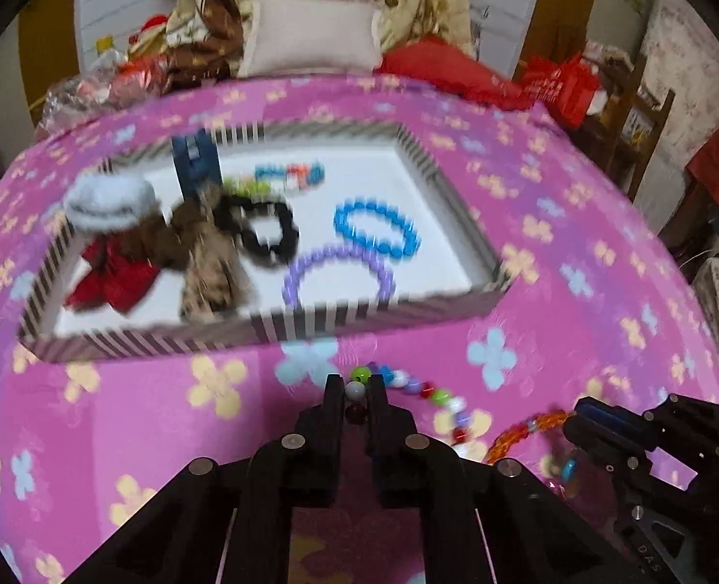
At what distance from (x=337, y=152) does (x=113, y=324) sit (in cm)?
26.2

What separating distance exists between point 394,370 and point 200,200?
17.5 cm

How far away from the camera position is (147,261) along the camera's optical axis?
0.172 metres

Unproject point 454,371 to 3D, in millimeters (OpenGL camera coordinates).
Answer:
(57, -47, -166)

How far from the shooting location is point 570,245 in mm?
266

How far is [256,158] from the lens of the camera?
0.897ft

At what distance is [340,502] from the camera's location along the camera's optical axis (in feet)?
0.384

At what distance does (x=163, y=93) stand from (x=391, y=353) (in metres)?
0.889

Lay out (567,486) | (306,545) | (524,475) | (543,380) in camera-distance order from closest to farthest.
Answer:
(524,475)
(306,545)
(567,486)
(543,380)

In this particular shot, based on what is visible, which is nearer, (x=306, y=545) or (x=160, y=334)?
(x=306, y=545)

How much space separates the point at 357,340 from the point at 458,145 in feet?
1.085

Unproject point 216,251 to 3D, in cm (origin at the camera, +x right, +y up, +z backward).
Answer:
(-7.9, 2.3, -15.1)

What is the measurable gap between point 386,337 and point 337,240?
82 mm

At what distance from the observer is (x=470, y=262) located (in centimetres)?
20.5

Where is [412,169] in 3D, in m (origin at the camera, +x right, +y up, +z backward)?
(0.052, 0.121, -0.273)

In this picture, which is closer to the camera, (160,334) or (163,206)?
(160,334)

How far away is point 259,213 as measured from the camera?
8.31 inches

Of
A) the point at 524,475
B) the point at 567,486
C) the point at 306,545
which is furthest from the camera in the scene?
the point at 567,486

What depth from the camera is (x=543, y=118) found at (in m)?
0.568

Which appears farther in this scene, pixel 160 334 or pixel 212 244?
pixel 212 244

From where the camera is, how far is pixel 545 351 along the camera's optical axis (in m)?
0.182

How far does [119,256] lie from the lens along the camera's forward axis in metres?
0.168

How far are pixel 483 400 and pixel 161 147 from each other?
36.2cm
